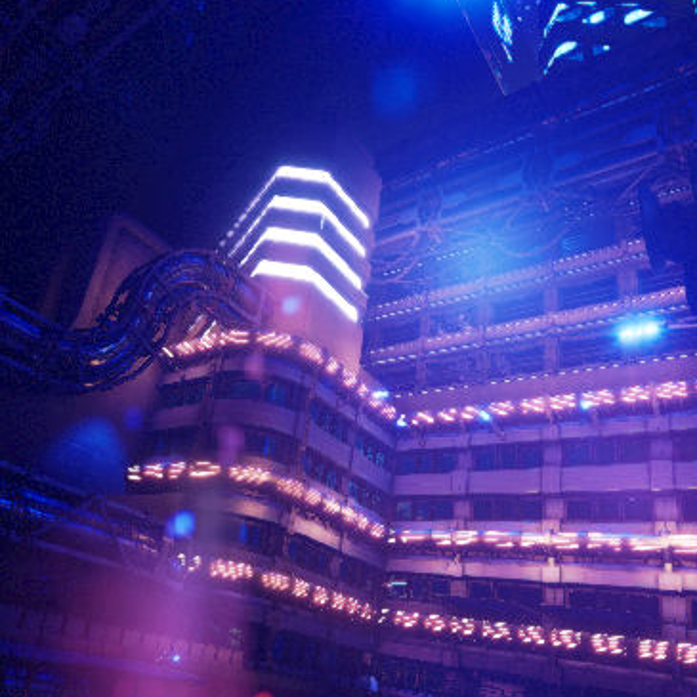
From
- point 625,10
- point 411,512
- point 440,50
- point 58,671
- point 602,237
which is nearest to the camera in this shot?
point 58,671

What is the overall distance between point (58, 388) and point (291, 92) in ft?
178

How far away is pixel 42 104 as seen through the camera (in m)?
21.8

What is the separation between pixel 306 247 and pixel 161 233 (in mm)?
27619

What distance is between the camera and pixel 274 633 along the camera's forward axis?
27.4m

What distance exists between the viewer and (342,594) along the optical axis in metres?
32.3

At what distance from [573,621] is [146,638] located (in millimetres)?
20224

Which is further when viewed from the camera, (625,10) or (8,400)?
(625,10)

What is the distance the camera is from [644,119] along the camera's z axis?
45.6 metres

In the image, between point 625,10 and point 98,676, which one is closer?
point 98,676

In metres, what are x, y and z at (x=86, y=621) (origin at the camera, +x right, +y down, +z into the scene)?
(-9.21, 9.62, 19.56)

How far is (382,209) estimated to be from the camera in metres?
54.1

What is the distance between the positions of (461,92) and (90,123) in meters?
44.3

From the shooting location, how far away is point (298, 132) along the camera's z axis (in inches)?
1664

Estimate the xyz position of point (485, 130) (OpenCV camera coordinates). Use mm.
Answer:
(9478, -15736, 48893)

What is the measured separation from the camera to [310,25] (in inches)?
2635

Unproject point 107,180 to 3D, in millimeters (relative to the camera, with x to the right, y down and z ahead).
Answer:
(-25608, -17614, 62575)

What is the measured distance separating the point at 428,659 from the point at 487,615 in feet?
13.5

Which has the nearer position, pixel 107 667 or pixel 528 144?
pixel 107 667

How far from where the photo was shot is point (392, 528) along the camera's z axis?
3808 centimetres

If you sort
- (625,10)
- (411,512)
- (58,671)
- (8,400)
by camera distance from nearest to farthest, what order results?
(58,671) → (8,400) → (411,512) → (625,10)

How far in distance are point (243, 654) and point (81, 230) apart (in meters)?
47.0

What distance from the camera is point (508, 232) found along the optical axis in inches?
1977
